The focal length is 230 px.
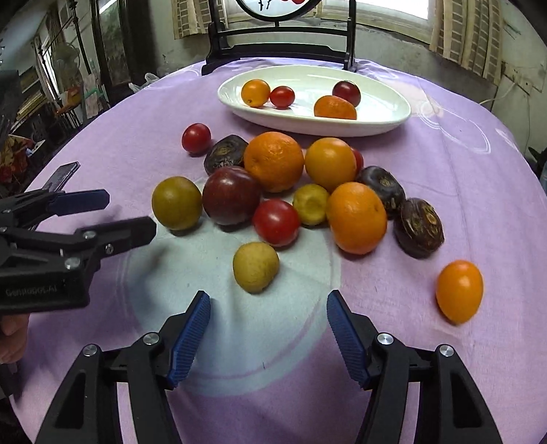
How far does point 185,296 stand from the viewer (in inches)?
4.95

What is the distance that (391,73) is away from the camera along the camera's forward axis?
15.77 inches

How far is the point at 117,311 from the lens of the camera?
4.62 inches

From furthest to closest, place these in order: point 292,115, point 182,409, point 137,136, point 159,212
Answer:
point 137,136, point 292,115, point 159,212, point 182,409

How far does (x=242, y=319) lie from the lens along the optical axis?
0.385 ft

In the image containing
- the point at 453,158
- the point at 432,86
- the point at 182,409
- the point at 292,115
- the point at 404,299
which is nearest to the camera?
the point at 182,409

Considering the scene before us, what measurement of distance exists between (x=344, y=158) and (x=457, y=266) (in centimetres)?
10.1

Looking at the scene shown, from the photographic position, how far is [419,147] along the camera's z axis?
0.714 feet

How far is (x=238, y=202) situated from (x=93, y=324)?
138mm

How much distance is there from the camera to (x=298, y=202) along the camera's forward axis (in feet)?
0.48

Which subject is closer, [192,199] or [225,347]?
[225,347]

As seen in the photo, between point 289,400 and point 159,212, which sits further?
point 159,212

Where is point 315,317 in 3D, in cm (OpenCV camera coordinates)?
(2.3, 5.3, 11.6)

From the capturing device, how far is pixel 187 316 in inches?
3.47

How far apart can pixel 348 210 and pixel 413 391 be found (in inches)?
4.45

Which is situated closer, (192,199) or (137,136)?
(192,199)

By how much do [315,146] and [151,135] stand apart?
0.24m

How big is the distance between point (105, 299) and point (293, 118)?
8.31 inches

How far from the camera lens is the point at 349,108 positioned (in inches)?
7.59

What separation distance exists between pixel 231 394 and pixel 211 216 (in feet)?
0.36

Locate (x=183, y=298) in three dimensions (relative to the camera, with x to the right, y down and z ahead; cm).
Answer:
(-5.6, 4.6, 12.5)

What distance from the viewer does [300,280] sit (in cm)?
13.1

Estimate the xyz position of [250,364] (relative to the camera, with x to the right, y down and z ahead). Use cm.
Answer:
(-1.2, 7.5, 10.1)
